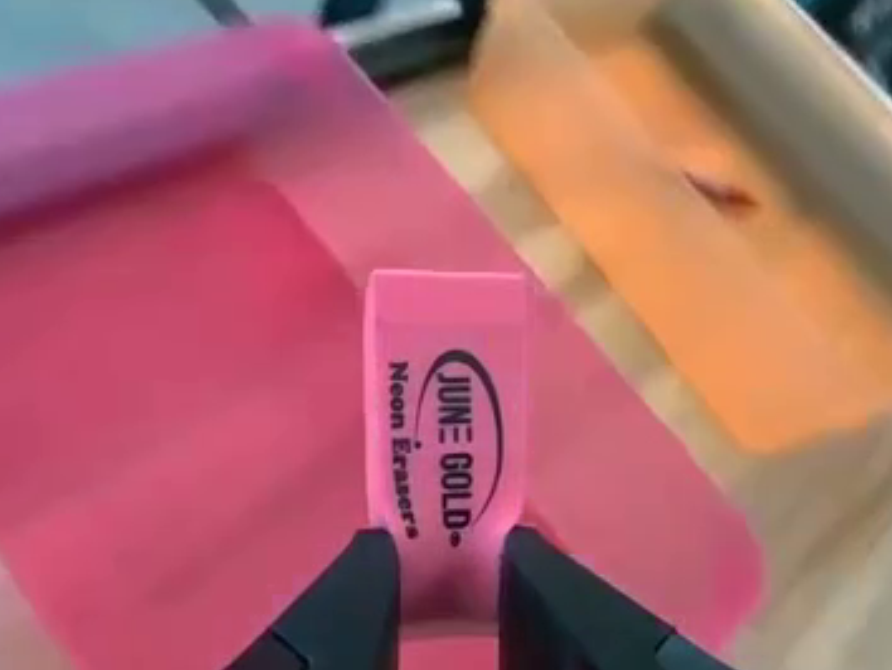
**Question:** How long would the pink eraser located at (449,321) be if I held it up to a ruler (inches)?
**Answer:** 1.7 in

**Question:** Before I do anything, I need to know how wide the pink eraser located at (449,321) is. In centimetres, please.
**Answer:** 2.0 cm

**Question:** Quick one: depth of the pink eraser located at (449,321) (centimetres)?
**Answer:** 10.3 cm

